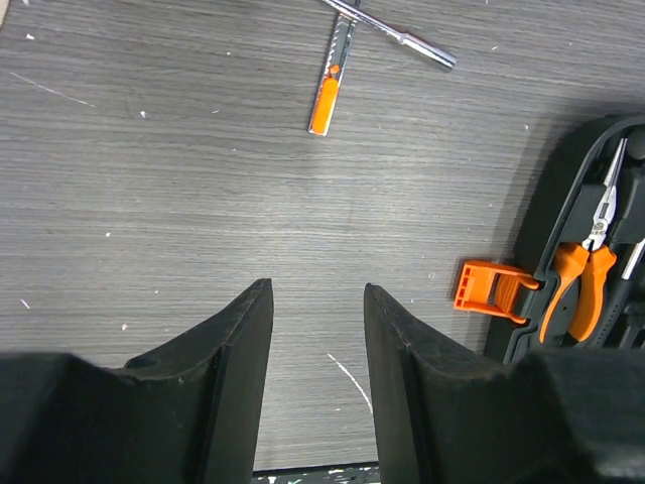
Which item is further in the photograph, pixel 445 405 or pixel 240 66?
pixel 240 66

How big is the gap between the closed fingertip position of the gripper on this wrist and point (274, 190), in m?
0.10

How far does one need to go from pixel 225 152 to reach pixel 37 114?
9.2 cm

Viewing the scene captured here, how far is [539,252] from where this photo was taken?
261 mm

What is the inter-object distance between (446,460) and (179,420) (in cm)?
4.1

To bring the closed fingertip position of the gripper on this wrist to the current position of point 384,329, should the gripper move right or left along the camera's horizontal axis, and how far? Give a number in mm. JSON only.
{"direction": "right", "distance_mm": 18}

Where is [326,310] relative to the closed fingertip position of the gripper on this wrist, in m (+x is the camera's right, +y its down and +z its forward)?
(0.004, 0.029, 0.128)

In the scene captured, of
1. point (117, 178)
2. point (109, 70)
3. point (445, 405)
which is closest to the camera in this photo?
point (445, 405)

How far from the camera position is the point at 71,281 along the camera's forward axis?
234 mm

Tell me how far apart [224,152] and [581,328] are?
28.3 cm

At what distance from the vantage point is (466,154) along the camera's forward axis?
0.25 meters

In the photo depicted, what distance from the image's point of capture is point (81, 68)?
189 millimetres

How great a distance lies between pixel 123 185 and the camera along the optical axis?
217 mm

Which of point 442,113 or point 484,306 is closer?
point 442,113

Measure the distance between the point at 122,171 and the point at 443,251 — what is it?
0.679 feet

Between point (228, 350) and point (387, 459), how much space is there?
0.05m

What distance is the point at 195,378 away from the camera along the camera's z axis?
0.06 meters

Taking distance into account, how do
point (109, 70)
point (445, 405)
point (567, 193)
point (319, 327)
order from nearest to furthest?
point (445, 405) < point (109, 70) < point (567, 193) < point (319, 327)

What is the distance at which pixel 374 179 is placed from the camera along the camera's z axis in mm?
243

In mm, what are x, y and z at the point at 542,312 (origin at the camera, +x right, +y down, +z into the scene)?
(159, 49, 285)

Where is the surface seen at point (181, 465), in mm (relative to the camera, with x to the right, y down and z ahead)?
(-23, 36, 64)

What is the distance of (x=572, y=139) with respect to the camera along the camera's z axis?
249 mm

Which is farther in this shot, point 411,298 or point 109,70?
point 411,298

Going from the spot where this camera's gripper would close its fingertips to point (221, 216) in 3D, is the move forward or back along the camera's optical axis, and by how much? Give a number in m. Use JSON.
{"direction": "forward", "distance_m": 0.085}

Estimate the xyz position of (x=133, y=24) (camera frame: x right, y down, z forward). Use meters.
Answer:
(-0.090, -0.104, 0.186)

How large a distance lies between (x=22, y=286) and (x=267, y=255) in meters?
0.14

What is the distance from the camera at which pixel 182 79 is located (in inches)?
7.87
